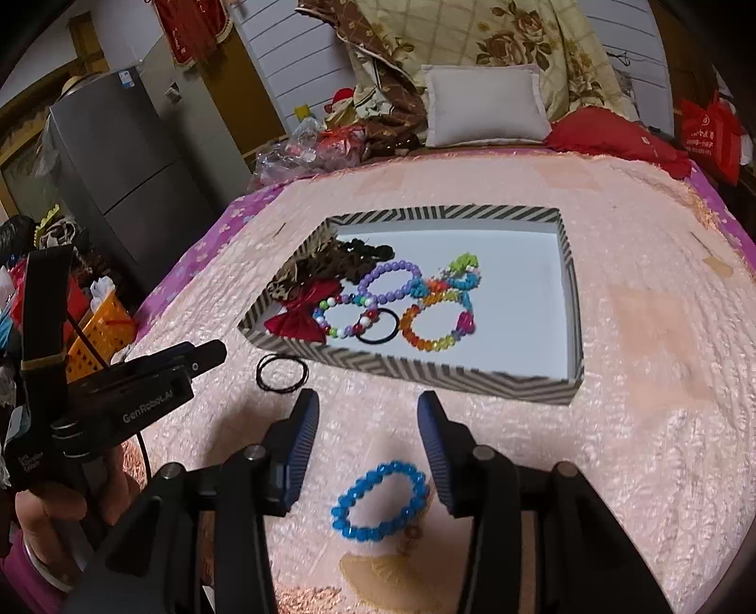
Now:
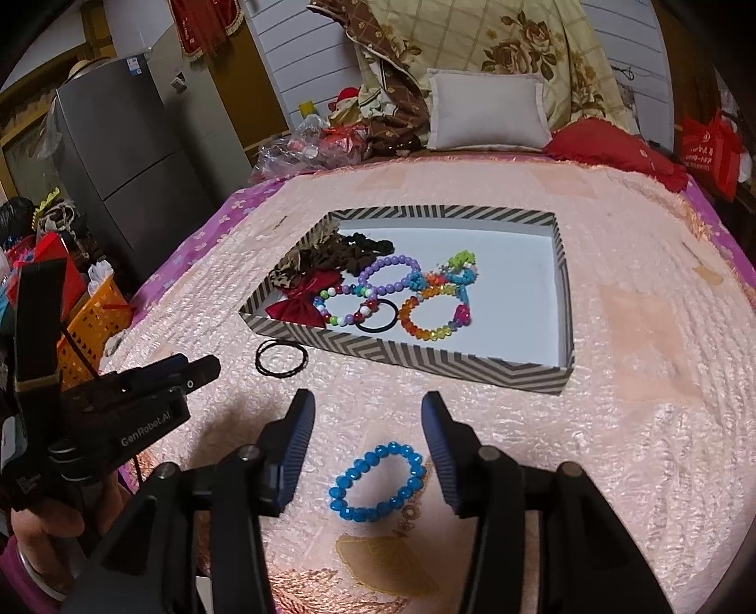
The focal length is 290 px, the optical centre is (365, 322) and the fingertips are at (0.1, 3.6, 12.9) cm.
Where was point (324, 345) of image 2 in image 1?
[324, 360]
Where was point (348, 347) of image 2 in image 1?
[348, 361]
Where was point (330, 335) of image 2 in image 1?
[329, 350]
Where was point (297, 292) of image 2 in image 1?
[296, 304]
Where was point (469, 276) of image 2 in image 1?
[472, 280]
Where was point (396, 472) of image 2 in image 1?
[399, 491]
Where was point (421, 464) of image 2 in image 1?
[424, 482]
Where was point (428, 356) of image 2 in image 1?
[430, 370]
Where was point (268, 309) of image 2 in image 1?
[267, 323]
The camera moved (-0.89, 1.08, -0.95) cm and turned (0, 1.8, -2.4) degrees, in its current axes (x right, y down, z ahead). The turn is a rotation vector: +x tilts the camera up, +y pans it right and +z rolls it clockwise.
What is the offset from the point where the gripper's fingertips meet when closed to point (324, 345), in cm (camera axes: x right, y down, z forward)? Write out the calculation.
Same point in image 1: (324, 360)
Lens distortion: small
Without the rotation = (324, 360) rotated by (0, -1.8, 2.4) degrees = (313, 358)
Disparity in y = 358 − 345 = 13 px
Pixels from centre = 358 − 322 = 36 px
Depth = (focal length × move down − pixels from centre × move ahead) ÷ disparity = (290 × 1.08 − 36 × (-0.95)) ÷ 13 = (313.2 − (-34.2)) ÷ 13 = 347.4 ÷ 13 = 26.7 cm
Right of the camera = (x − centre x) × depth ÷ focal length = (324 − 365) × 26.7 ÷ 290 = -3.8 cm
Down from the camera = (y − centre y) × depth ÷ focal length = (345 − 322) × 26.7 ÷ 290 = 2.1 cm
From the fingertips = (right, down, depth) − fingertips = (-3.8, 2.1, 26.7) − (0.1, 3.6, 12.9) = (-3.9, -1.5, 13.8) cm
Is that point where the fingertips would close? no
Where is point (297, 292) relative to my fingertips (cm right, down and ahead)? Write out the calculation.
Same point in image 1: (296, 304)
Lens distortion: small
Without the rotation = (296, 304) rotated by (0, -1.8, 2.4) degrees = (287, 301)
Disparity in x = 287 − 297 = -10 px
Pixels from centre = 287 − 365 = -78 px
Depth = (focal length × move right − pixels from centre × move ahead) ÷ disparity = (290 × (-0.89) − (-78) × (-0.95)) ÷ (-10) = (-258.1 − 74.1) ÷ (-10) = -332.2 ÷ (-10) = 33.2 cm
Right of the camera = (x − centre x) × depth ÷ focal length = (297 − 365) × 33.2 ÷ 290 = -7.8 cm
Down from the camera = (y − centre y) × depth ÷ focal length = (292 − 322) × 33.2 ÷ 290 = -3.4 cm
From the fingertips = (right, down, depth) − fingertips = (-7.8, -3.4, 33.2) − (0.1, 3.6, 12.9) = (-7.9, -7.0, 20.3) cm
Is that point where the fingertips would close? no
